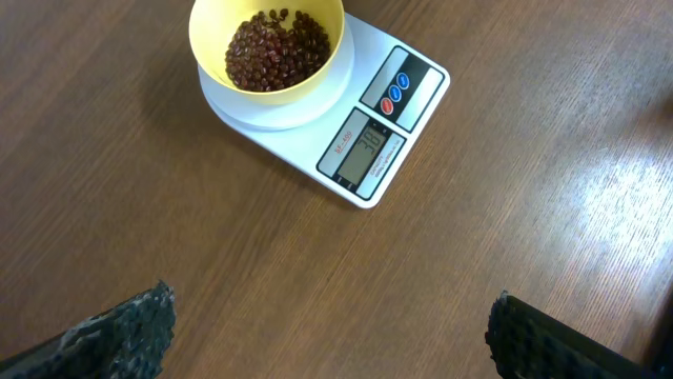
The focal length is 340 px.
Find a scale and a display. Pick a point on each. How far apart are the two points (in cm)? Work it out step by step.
Scale: pixel (344, 133), depth ≈ 30.4 cm
Display: pixel (370, 142), depth ≈ 30.5 cm
Difference across the image ≈ 2.5 cm
Depth difference = 30.5 - 30.4 = 0.1 cm
Distance = √(difference across the image² + depth difference²) = √(2.5² + 0.1²) = 2.5 cm
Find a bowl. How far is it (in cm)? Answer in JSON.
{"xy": [218, 15], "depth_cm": 28.1}
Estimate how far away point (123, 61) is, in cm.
35.5
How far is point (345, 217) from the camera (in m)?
0.31
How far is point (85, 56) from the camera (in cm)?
35.9
